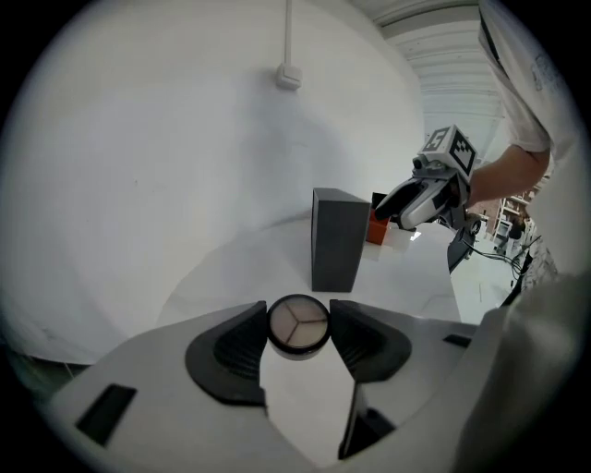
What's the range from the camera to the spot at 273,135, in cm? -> Roughly 43.4 centimetres from the viewpoint.
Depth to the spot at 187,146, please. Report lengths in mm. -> About 315 millimetres.
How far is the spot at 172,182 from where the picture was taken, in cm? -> Estimated at 32.6 centimetres.
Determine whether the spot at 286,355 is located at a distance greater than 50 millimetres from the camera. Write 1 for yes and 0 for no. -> 1
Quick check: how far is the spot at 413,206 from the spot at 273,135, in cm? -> They're about 48.3 centimetres apart.
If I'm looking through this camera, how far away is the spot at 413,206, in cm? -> Estimated at 16.0 centimetres.
